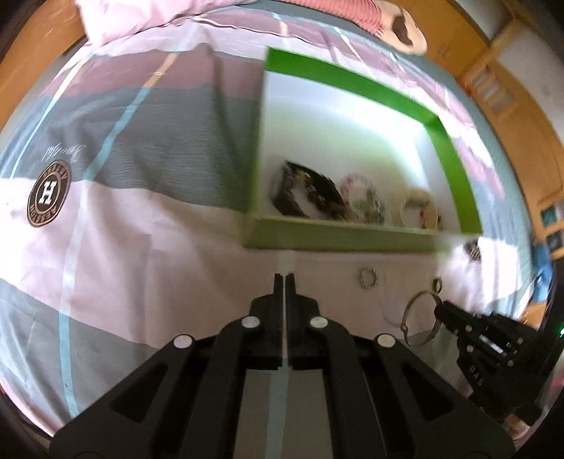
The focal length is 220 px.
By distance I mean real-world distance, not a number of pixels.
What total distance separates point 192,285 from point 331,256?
0.407ft

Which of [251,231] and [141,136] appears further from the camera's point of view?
[141,136]

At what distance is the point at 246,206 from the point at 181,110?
0.145 m

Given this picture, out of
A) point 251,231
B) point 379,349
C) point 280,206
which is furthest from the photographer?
point 280,206

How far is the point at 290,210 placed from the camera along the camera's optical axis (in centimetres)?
18.6

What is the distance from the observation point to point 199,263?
16.2 centimetres

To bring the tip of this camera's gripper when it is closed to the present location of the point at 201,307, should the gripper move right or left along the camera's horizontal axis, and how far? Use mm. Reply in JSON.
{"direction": "left", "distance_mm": 62}

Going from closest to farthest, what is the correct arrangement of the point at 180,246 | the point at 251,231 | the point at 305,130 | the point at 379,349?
the point at 379,349 < the point at 251,231 < the point at 180,246 < the point at 305,130

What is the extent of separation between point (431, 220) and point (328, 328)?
0.773ft

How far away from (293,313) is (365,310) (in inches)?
5.30

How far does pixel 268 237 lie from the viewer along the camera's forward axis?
0.484 ft

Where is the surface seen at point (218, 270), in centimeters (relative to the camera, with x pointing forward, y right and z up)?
(16.5, -5.1, -3.6)

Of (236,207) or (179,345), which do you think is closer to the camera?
(179,345)

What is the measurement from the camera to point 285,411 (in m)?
0.137

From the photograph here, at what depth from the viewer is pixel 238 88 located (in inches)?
9.48

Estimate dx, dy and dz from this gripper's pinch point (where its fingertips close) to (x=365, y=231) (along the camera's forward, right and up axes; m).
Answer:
(0.007, 0.056, 0.030)

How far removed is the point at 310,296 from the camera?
0.588ft

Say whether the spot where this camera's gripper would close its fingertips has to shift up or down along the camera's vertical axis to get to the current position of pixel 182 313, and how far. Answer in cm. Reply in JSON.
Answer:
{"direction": "down", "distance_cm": 3.4}

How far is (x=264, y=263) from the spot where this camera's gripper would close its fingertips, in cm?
4.9

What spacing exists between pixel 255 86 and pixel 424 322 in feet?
1.222

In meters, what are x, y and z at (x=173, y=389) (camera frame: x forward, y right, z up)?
(0.042, -0.031, -0.046)

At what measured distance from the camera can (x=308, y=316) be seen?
8.4 cm

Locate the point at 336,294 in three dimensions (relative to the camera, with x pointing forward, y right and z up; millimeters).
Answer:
(185, 49, -63)

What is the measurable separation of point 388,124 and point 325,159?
153 millimetres

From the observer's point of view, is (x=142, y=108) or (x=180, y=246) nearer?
(x=180, y=246)

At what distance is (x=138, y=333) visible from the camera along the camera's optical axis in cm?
12.9

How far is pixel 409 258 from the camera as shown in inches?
8.73
